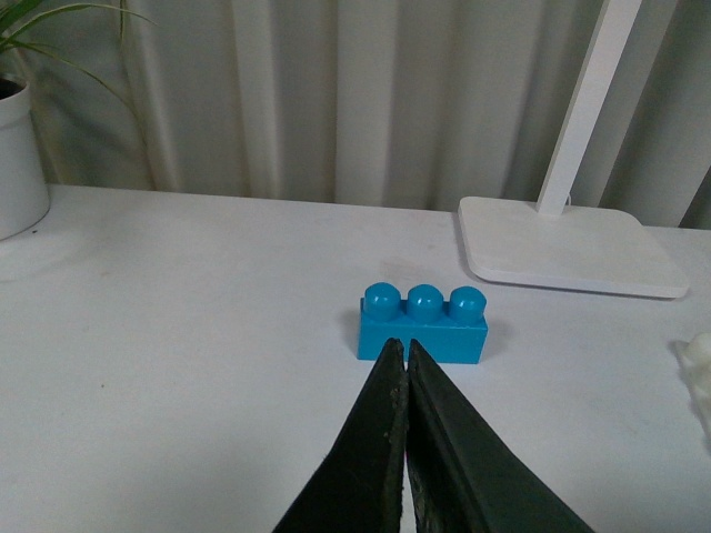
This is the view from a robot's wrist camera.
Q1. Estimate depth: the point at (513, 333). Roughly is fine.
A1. 16 in

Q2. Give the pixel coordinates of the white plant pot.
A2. (20, 156)

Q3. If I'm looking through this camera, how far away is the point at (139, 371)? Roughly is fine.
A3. 13 in

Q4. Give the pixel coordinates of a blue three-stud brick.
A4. (422, 323)

